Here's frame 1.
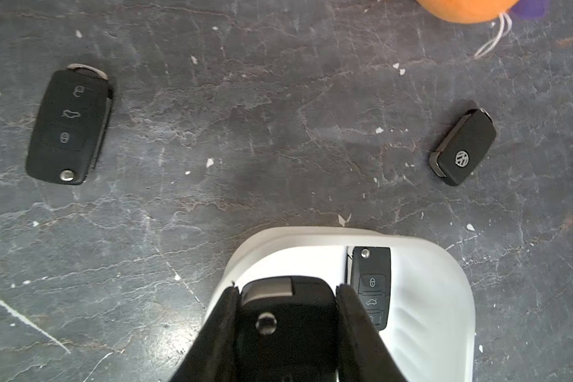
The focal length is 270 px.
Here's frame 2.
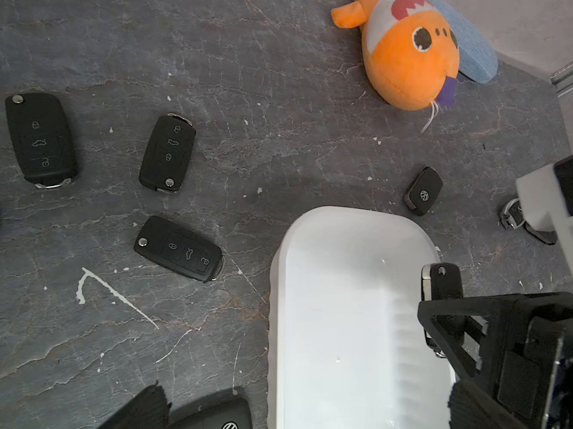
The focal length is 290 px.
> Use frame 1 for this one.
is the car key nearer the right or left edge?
Left.
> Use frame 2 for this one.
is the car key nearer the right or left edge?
Left.
